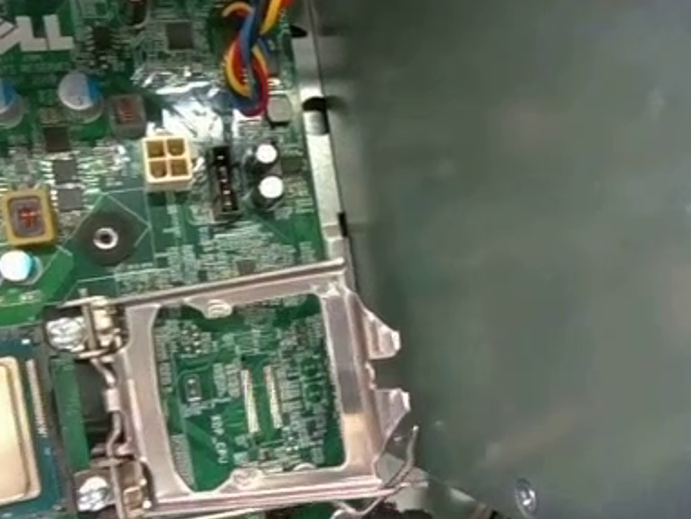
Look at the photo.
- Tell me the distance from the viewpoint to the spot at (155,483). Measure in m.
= 0.162
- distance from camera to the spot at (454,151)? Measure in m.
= 0.123
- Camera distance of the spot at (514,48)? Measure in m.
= 0.101
